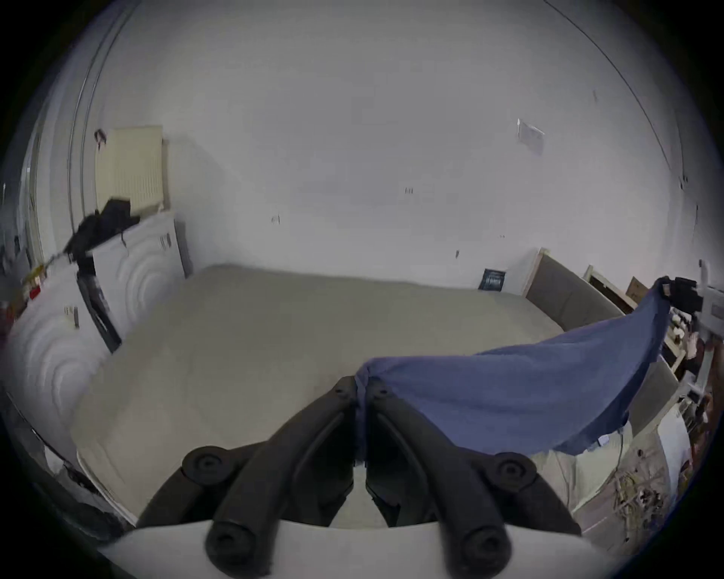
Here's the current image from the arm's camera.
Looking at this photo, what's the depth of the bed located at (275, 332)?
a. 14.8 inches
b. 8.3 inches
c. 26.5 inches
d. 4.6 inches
c
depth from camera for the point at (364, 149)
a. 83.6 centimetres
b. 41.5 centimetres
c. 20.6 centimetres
a
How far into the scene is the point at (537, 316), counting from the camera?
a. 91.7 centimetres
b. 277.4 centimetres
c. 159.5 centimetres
a
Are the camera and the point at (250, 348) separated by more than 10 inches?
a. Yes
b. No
a
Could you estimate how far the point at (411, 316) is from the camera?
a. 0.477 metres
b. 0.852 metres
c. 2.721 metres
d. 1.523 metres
b
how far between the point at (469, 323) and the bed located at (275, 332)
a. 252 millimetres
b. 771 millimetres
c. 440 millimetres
b
